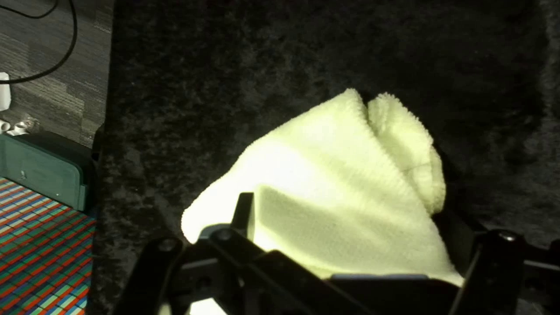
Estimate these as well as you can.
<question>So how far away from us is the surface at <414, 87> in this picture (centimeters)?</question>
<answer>Maybe 15.9 centimeters.</answer>
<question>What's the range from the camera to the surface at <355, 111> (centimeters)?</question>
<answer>Roughly 14.9 centimeters from the viewpoint.</answer>
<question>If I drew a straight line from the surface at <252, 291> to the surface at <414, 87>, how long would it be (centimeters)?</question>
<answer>approx 12.3 centimeters</answer>
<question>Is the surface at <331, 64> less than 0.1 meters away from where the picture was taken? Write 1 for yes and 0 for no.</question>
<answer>0</answer>
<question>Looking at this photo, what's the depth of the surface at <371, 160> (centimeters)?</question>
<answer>I'd estimate 14.6 centimeters.</answer>
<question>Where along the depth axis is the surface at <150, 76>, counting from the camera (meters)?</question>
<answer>0.190 meters.</answer>
